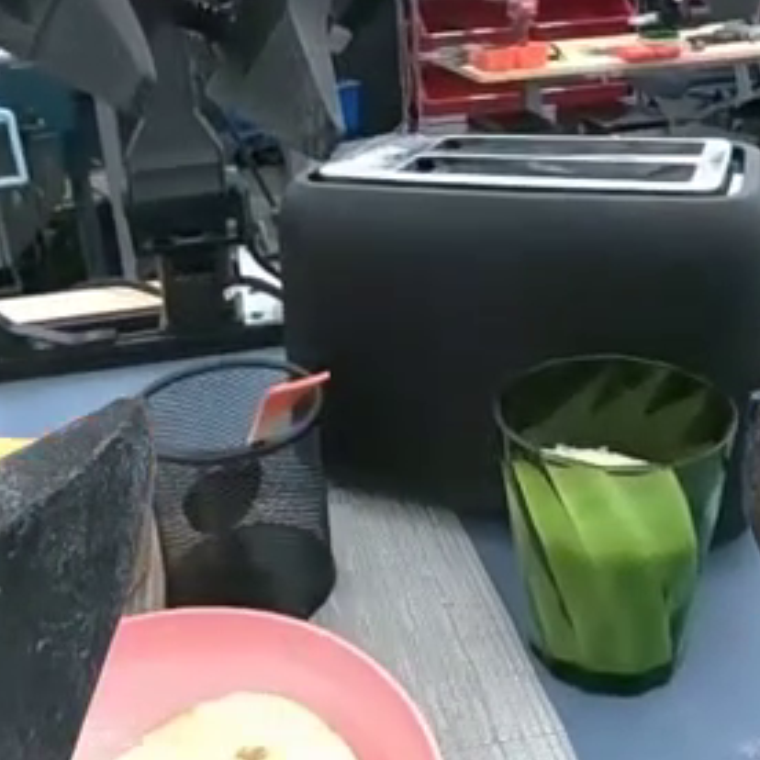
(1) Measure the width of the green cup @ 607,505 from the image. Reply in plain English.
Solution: A grasp on the green cup @ 607,505 requires a jaw opening of about 7.4 centimetres.
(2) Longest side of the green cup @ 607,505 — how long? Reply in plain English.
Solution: The real-world length of the green cup @ 607,505 comes to approximately 13.2 centimetres.
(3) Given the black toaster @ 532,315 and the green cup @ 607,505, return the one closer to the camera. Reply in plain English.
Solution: Of the two, the black toaster @ 532,315 and the green cup @ 607,505, the one nearest the camera is the green cup.
